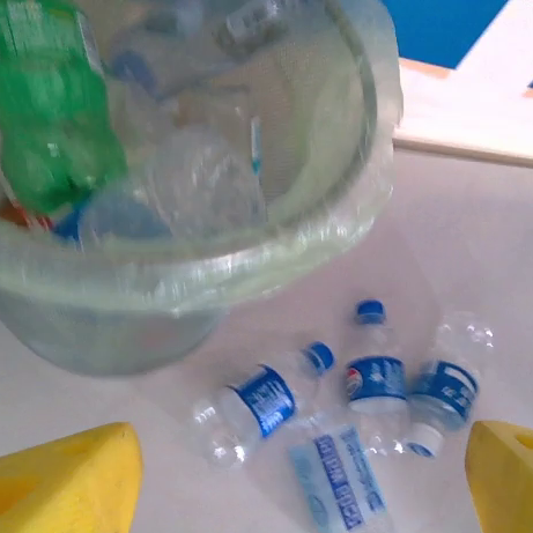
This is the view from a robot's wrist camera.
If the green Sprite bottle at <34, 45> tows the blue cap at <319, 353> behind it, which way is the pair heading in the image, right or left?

left

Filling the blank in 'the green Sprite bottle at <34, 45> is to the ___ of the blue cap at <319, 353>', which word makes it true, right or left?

left

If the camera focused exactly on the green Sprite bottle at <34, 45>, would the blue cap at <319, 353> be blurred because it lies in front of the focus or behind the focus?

behind the focus

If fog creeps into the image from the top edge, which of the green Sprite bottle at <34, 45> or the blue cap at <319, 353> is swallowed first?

the green Sprite bottle

